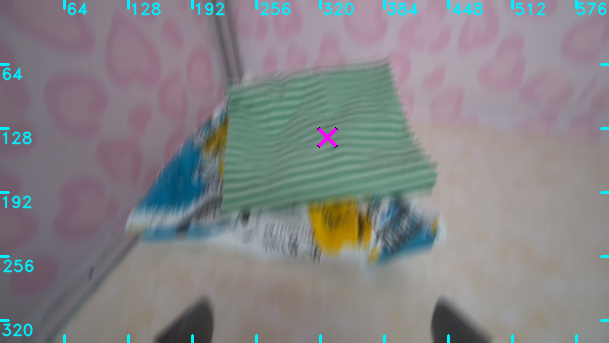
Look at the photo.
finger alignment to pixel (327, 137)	Right by 0.3 inches; up by 0.7 inches
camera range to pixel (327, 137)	9.4 inches
